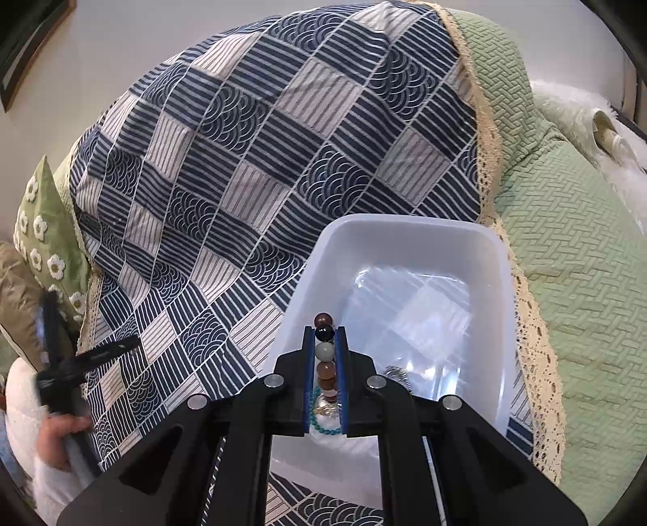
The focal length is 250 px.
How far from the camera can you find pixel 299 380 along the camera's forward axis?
81 mm

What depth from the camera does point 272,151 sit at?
10.50 inches

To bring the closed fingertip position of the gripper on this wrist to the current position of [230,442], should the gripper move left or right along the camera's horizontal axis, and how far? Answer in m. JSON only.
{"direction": "left", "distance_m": 0.024}

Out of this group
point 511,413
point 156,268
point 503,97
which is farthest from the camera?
point 156,268

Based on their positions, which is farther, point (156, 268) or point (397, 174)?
point (156, 268)

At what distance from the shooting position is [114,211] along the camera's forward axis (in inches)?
11.78

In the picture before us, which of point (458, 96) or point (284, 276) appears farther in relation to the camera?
point (284, 276)

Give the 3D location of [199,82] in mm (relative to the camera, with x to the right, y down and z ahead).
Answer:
(-149, -229, 214)

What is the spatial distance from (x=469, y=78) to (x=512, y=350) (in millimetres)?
294

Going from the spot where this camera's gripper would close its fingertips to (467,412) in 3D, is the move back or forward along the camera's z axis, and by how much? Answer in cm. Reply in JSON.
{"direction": "back", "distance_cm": 7.4}

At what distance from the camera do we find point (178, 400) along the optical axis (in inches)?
10.46

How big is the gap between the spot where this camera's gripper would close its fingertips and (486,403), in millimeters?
160

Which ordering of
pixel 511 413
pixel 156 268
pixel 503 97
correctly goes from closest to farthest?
pixel 511 413 → pixel 503 97 → pixel 156 268

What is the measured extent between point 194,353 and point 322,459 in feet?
0.735

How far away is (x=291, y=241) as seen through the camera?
0.328 meters

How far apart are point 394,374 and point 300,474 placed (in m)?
0.139

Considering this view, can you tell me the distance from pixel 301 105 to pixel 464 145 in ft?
0.645

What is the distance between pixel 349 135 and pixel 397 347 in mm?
239

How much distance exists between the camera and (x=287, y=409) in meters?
0.068

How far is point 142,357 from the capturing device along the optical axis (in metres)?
0.321

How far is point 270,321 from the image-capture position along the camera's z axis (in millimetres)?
314

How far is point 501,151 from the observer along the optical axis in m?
0.198

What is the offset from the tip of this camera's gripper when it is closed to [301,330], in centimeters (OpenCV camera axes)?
(-2.1, 2.3, 10.7)

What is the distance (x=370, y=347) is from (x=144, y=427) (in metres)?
0.348

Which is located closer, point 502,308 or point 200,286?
point 502,308

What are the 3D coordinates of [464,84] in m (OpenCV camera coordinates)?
(0.166, -0.216, 0.195)

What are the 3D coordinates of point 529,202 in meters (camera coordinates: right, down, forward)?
(0.262, -0.084, 0.224)
